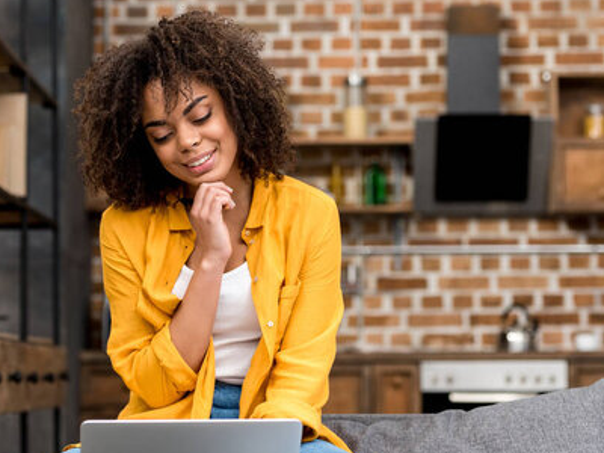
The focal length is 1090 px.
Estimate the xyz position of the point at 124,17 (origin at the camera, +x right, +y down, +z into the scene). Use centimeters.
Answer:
(-88, -103, 538)

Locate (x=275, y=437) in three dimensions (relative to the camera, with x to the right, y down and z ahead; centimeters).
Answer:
(-4, 29, 152)

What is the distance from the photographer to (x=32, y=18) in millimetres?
4548

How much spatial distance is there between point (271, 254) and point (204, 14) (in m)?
0.47

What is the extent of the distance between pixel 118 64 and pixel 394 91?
3.49 m

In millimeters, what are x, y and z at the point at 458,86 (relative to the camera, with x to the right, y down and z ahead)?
(738, -660, 5143)

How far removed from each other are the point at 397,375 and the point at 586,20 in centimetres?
202

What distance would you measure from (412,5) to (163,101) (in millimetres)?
3641

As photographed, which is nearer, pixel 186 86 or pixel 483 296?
pixel 186 86

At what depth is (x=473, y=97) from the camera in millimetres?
5132

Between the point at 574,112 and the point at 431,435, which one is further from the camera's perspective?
the point at 574,112

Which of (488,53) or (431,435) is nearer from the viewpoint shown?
(431,435)

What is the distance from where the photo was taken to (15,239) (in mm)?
4397

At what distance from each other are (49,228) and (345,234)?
148 cm

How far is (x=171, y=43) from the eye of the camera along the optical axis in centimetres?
196

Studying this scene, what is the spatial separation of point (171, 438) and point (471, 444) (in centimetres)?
76

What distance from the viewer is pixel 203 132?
1.91m

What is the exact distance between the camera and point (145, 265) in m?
2.00

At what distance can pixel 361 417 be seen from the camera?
7.24 ft

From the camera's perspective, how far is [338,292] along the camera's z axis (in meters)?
2.04

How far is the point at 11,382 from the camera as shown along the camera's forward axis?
3.55 m
